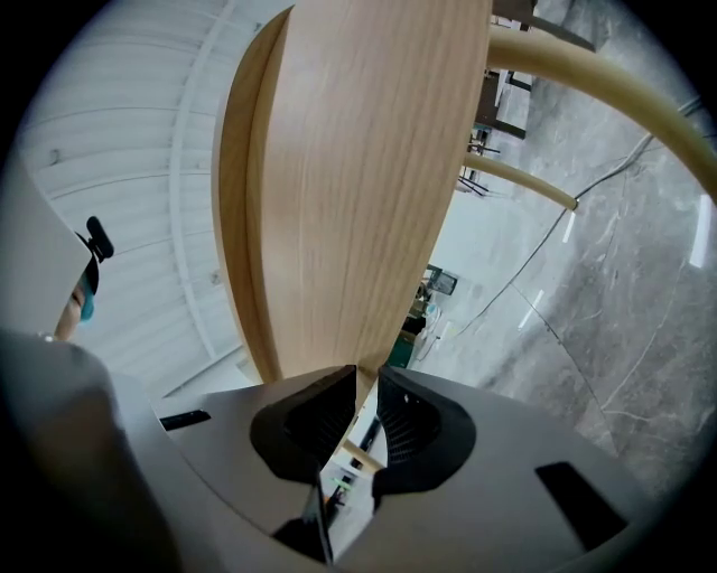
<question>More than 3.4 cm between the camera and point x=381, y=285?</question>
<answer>yes</answer>
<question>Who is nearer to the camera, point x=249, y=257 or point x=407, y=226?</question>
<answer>point x=407, y=226</answer>
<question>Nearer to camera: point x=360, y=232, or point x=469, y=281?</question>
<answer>point x=360, y=232</answer>
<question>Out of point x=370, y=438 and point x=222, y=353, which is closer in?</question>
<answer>point x=370, y=438</answer>
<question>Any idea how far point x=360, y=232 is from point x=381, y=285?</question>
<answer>approx. 2.8 cm</answer>
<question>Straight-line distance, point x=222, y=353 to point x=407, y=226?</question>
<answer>approx. 373.6 cm</answer>
